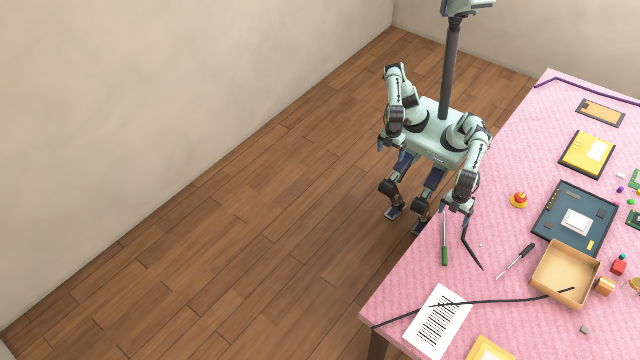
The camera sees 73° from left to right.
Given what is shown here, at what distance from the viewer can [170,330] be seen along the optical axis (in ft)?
7.634

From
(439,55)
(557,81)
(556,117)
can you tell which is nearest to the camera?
(556,117)

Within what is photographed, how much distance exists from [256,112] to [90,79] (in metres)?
1.302

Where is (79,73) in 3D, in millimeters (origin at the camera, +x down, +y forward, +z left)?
(-498, 2018, 1124)

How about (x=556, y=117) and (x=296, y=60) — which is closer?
(x=556, y=117)

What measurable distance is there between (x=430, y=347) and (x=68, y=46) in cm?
194.8

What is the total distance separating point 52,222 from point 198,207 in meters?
0.840

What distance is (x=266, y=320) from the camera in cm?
234.8

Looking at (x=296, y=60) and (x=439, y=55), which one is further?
(x=439, y=55)

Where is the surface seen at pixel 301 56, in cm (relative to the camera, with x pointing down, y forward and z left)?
(-95.1, 332.6, 14.3)

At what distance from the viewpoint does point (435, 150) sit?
2.212 meters

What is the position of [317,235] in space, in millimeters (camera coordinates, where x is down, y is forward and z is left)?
(346, 2692, 16)

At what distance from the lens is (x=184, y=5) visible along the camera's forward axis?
2.291 m

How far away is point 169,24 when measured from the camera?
7.460 ft

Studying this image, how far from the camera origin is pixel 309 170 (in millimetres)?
3043

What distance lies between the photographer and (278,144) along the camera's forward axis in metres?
3.219

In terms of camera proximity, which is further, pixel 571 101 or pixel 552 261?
pixel 571 101

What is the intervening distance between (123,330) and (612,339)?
2.250 metres

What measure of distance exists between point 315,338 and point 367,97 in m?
2.015

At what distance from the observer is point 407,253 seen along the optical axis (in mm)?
1716

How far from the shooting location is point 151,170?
266.1cm

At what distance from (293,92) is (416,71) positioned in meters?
1.114

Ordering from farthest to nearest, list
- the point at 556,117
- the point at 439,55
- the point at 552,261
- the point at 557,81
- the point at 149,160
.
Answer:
the point at 439,55, the point at 149,160, the point at 557,81, the point at 556,117, the point at 552,261
